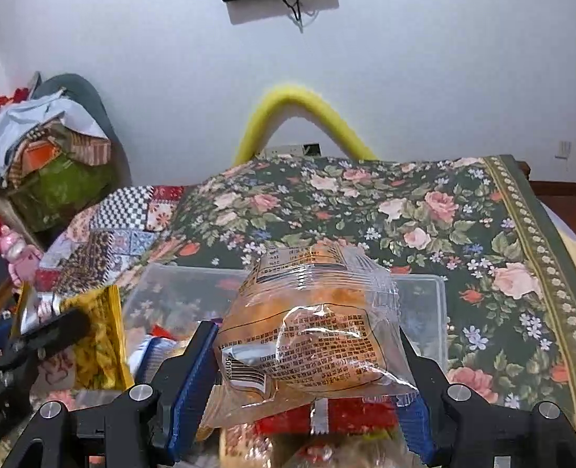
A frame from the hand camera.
The z-distance from the camera to the yellow foam arch at 290,95 is 121.3 cm.
The distance between the lens and the spot at pixel 486,244 is 33.4 cm.
The spot at pixel 508,332 and the yellow foam arch at 290,95 are 118.4 cm apart.
